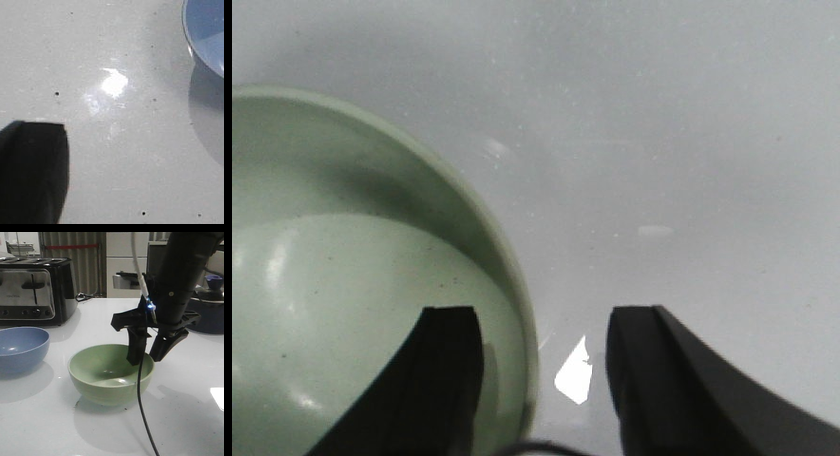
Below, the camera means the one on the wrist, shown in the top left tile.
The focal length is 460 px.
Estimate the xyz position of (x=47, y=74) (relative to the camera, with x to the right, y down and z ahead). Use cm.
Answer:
(-5.3, -3.1, 38.7)

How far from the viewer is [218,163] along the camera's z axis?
1.120 ft

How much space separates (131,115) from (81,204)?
0.247ft

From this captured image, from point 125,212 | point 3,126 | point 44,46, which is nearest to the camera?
point 125,212

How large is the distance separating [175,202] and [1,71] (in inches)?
6.90

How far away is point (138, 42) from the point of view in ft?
1.303

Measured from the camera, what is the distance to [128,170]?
344 mm

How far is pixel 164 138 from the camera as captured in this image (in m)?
0.353

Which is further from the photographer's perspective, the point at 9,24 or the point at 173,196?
the point at 9,24

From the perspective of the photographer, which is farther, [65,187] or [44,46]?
[44,46]

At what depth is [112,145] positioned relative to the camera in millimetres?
354

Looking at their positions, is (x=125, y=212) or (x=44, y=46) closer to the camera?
(x=125, y=212)

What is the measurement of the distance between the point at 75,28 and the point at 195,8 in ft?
0.361

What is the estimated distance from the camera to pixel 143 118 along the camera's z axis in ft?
1.189

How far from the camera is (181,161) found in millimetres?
345

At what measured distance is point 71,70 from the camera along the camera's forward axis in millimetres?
387

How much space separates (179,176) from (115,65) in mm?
108

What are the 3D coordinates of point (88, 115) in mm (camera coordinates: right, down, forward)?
(-18, 2, 367)

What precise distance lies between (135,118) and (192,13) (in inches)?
3.67

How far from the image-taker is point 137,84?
0.377 meters

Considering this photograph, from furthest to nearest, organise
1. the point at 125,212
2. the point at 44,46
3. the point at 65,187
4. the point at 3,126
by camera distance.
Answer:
the point at 44,46
the point at 3,126
the point at 125,212
the point at 65,187

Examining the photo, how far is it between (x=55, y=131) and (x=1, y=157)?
0.016 meters

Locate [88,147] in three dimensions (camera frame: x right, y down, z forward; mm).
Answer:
(-17, 26, 354)
